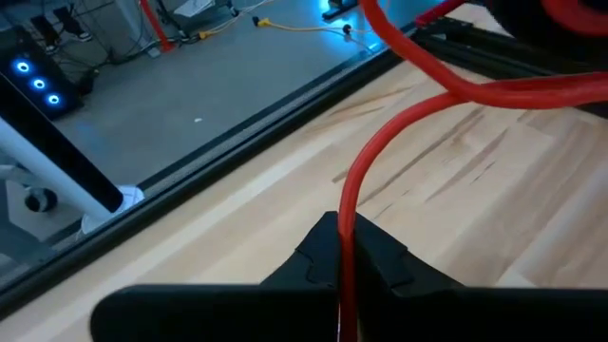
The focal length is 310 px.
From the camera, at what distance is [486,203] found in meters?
0.288

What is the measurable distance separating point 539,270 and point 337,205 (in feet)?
0.578

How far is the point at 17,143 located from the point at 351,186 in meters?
1.372

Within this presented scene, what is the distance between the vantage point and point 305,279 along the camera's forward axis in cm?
6.0

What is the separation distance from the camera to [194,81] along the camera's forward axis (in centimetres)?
223.0

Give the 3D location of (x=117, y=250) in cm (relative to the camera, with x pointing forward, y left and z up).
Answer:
(32.7, 20.3, -8.2)

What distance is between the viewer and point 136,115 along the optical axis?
2.059 meters

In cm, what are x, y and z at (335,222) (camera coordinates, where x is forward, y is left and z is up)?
(9.2, -0.9, -1.5)

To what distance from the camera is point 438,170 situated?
32.4cm

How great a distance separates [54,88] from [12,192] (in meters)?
0.893

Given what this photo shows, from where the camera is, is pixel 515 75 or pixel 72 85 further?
pixel 72 85

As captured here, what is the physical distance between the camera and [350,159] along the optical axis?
0.355 meters

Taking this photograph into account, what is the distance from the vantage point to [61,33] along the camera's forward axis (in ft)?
8.582

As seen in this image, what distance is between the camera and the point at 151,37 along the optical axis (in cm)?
270.4

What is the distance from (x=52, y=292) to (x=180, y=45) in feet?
9.297

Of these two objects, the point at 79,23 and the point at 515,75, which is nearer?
the point at 515,75

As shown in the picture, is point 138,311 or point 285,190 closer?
point 138,311

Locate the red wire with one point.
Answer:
(408,113)
